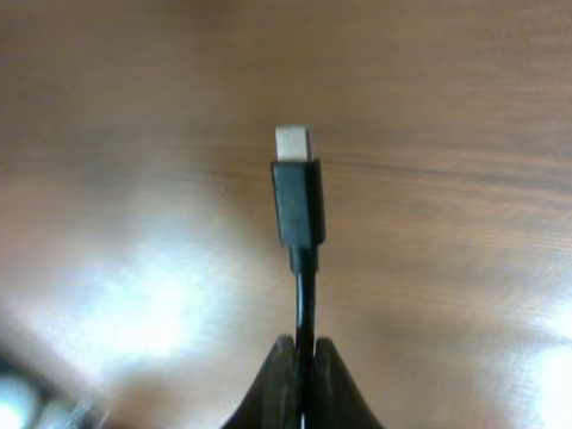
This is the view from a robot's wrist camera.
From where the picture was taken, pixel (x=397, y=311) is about 26 cm away.
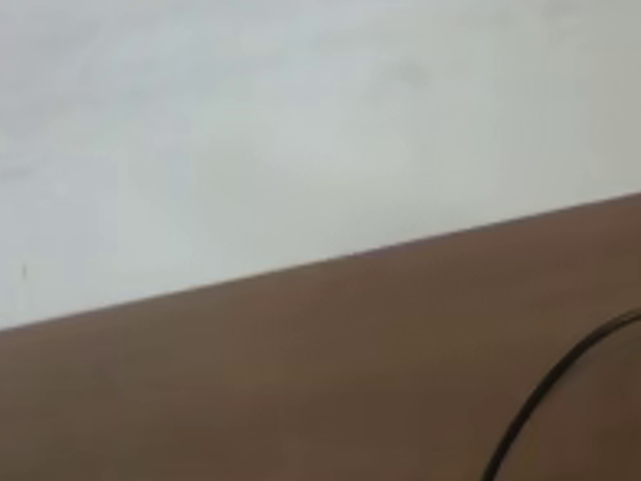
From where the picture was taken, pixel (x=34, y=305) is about 72 cm away.
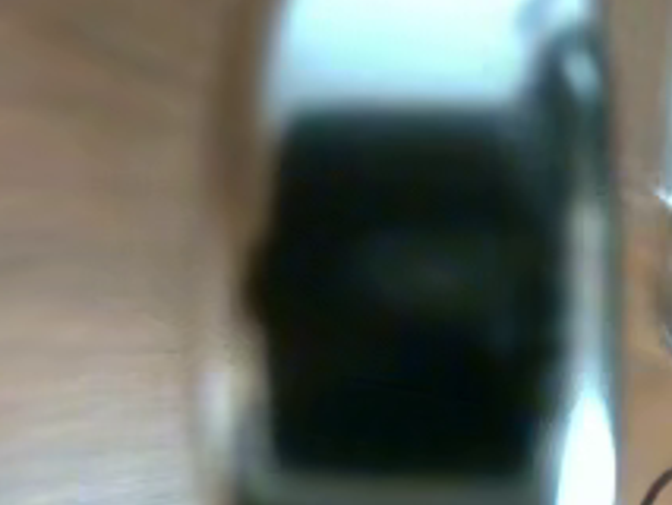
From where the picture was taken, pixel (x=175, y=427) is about 30 cm away.
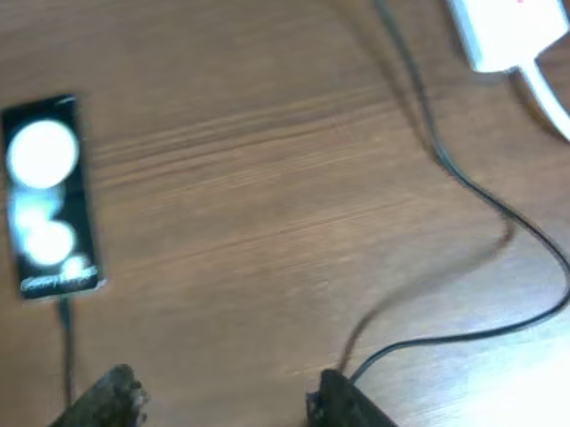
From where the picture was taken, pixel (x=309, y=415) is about 37 cm away.
